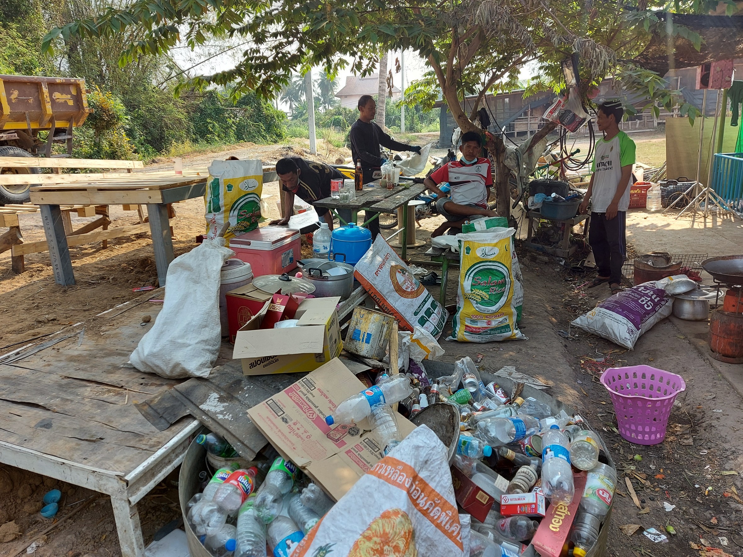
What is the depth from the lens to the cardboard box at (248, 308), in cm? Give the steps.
Edge pixels: (271, 293), (230, 342)
Physical size across the view: about 40.6 cm
Apparent size = sqrt((271 - 230)^2 + (342 - 293)^2) = 64 px
Focal length: about 490 px
Distance from the camera = focal length * physical size / apparent size = 490 * 40.6 / 64 = 310.8 cm
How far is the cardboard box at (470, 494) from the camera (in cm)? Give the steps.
Edge pixels: (450, 467), (493, 502)
Physical size across the view: about 24.1 cm
Apparent size = sqrt((493 - 450)^2 + (502 - 467)^2) = 55 px
Distance from the camera = focal length * physical size / apparent size = 490 * 24.1 / 55 = 214.7 cm
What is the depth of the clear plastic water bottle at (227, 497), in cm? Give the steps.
Edge pixels: (254, 466), (200, 533)
Physical size across the view: about 36.0 cm
Apparent size = sqrt((254 - 200)^2 + (533 - 466)^2) = 86 px
Distance from the camera = focal length * physical size / apparent size = 490 * 36.0 / 86 = 205.1 cm
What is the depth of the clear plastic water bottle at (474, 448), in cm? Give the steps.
Edge pixels: (457, 443), (491, 452)
Physical size across the view: about 16.6 cm
Apparent size = sqrt((491 - 457)^2 + (452 - 443)^2) = 35 px
Distance from the camera = focal length * physical size / apparent size = 490 * 16.6 / 35 = 232.4 cm
